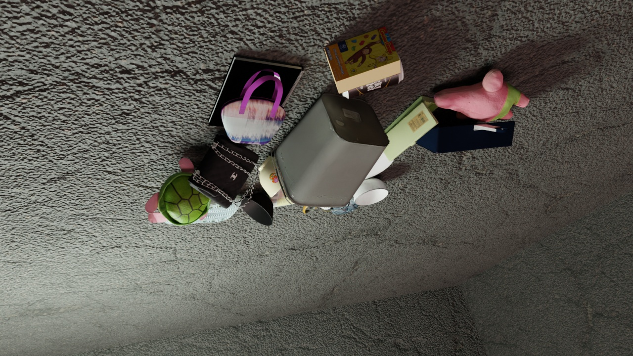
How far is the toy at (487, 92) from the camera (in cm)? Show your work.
Endpoints: (434, 95), (529, 101)
Real size ≈ 23.8 cm
Apparent size = √((529 - 434)² + (101 - 95)²) = 95 px
Focal length ≈ 450 px
Distance = focal length · real size / apparent size = 450 · 23.8 / 95 = 112.7 cm
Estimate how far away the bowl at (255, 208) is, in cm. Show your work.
Endpoints: (263, 190), (263, 224)
Real size ≈ 10.2 cm
Apparent size = 224 - 190 = 34 px
Distance = focal length · real size / apparent size = 450 · 10.2 / 34 = 135.0 cm
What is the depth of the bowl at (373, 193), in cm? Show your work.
Endpoints: (355, 192), (388, 192)
Real size ≈ 10.8 cm
Apparent size = 388 - 355 = 33 px
Distance = focal length · real size / apparent size = 450 · 10.8 / 33 = 147.3 cm
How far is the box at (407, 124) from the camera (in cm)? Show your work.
Endpoints: (383, 152), (436, 106)
Real size ≈ 18.5 cm
Apparent size = √((436 - 383)² + (152 - 106)²) = 70 px
Distance = focal length · real size / apparent size = 450 · 18.5 / 70 = 118.9 cm
